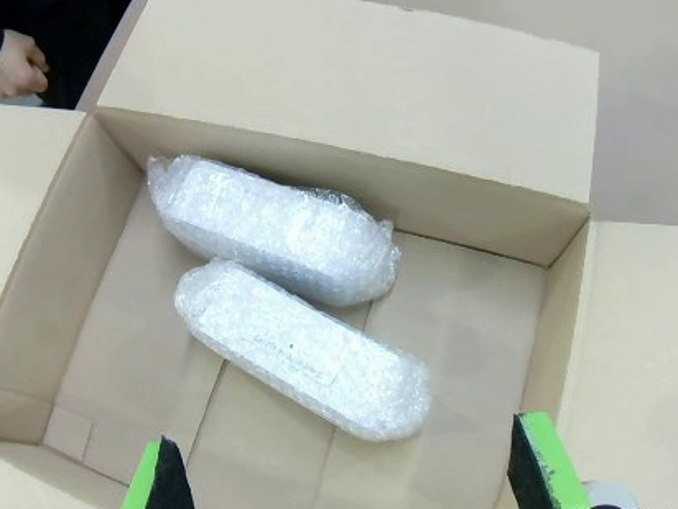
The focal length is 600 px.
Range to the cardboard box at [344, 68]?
Along the camera's viewing axis, the cardboard box at [344, 68] is 386 millimeters out.
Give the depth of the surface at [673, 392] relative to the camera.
The surface at [673, 392] has a depth from the camera of 290 millimeters.
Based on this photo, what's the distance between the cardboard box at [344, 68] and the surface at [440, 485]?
The vector from the cardboard box at [344, 68] to the surface at [440, 485] has a length of 292 millimeters.
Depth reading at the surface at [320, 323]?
The estimated depth of the surface at [320, 323] from the camera is 359 millimeters.
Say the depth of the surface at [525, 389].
The scene depth at the surface at [525, 389] is 402 millimeters.
